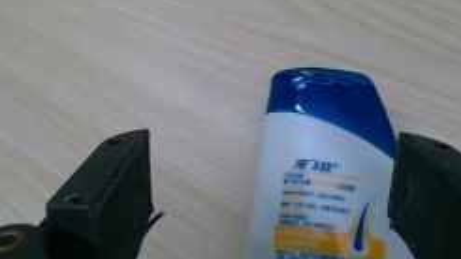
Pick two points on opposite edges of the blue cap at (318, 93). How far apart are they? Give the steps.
True size ≈ 4.6 cm
Endpoints: (273, 77), (388, 119)
Size in pixels = √((388 - 273)² + (119 - 77)²) = 122 px
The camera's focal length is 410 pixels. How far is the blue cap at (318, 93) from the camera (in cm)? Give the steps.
Distance from the camera = focal length · true size / size in pixels = 410 · 4.6 / 122 = 15.5 cm
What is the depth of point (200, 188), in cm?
17.6
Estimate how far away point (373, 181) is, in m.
0.136
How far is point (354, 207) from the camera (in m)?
0.131
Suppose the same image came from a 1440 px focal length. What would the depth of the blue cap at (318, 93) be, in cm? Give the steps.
Distance from the camera = focal length · true size / size in pixels = 1440 · 4.6 / 122 = 54.3 cm
